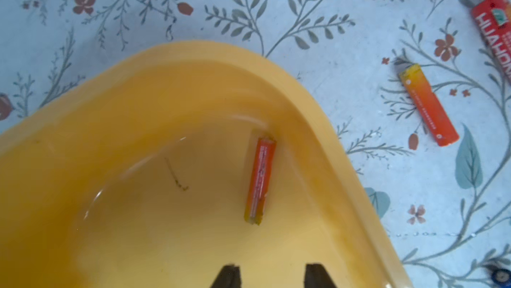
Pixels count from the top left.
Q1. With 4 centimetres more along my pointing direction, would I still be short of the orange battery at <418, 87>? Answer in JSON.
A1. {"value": true}

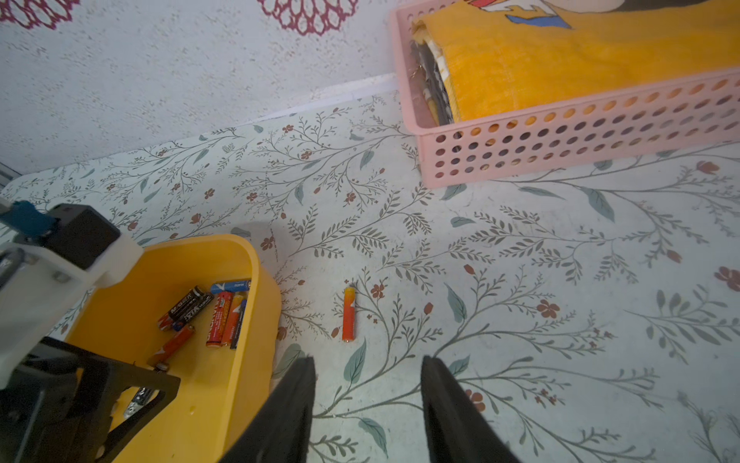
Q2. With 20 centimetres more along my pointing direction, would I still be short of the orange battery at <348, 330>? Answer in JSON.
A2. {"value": false}

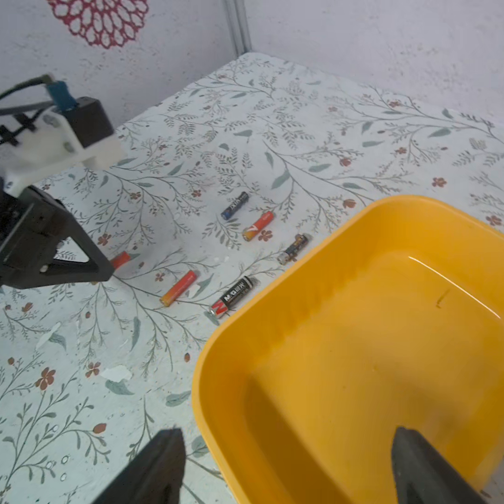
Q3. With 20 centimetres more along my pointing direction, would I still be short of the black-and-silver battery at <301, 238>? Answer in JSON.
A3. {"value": true}

